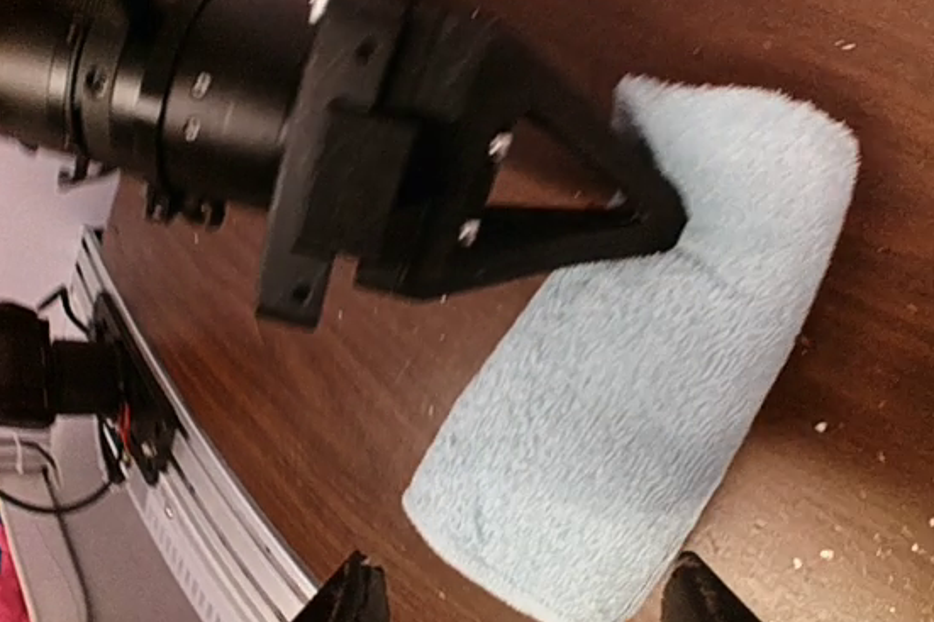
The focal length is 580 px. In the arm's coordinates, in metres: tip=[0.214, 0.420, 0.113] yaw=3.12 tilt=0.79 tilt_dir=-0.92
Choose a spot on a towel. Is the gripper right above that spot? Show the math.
Towel: at (561, 487)
Spot straight below the gripper: (648, 509)
Error right in the image: about -0.022 m
Error up in the image: about 0.008 m
Image right, in the arm's axes = (cos(yaw), sin(yaw)) = (cos(3.12), sin(3.12)) = (-1.000, 0.022)
Image up, in the arm's axes = (-sin(yaw), cos(yaw)) = (-0.022, -1.000)
Move = error right * image right + error up * image up = -0.022 * (-1.000, 0.022) + 0.008 * (-0.022, -1.000) = (0.022, -0.008) m
Goal = tip + move = (0.214, 0.420) + (0.022, -0.008) = (0.236, 0.412) m
Length of the move = sqrt(0.022^2 + (-0.008)^2) = 0.023 m
Lined up (within 0.02 m)? 0.023 >= 0.02, so no
